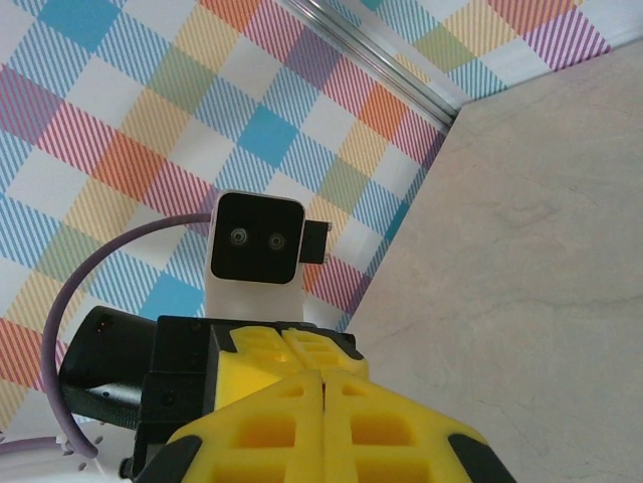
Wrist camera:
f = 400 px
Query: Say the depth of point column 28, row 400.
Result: 25.2 inches.
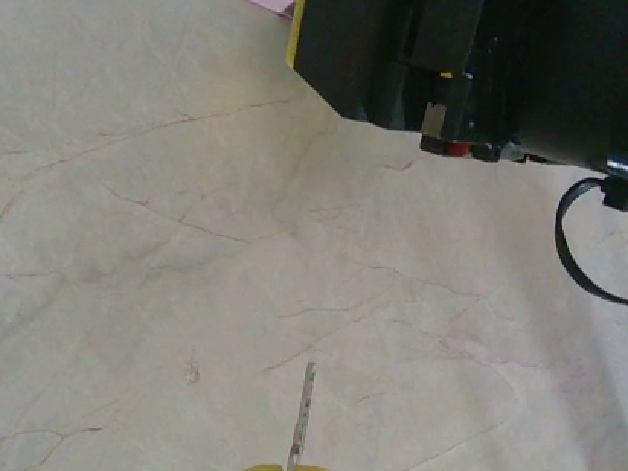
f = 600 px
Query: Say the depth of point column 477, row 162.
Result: 13.9 inches.
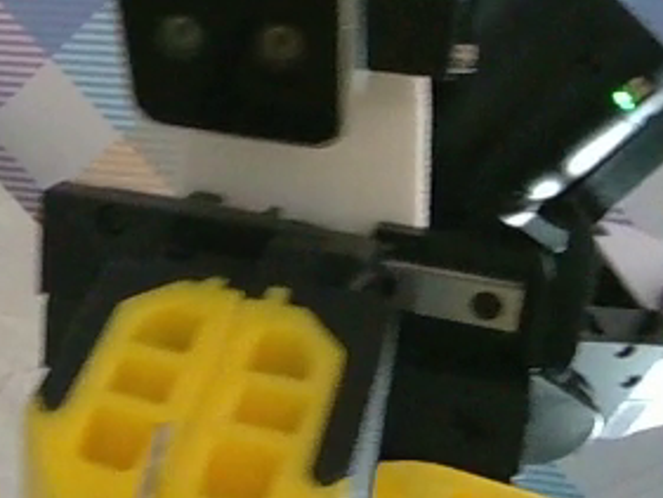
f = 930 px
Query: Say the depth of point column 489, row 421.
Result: 7.3 inches.
